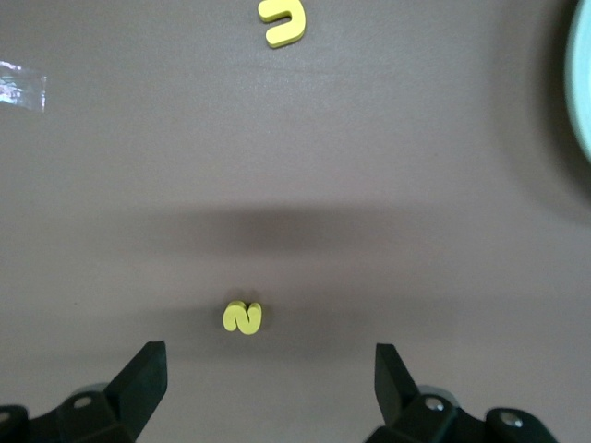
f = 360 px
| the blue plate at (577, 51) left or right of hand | Right |
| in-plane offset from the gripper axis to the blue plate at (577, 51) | Right by 15.5 centimetres / up by 14.5 centimetres |
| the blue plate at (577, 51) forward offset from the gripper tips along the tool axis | 3.4 centimetres |
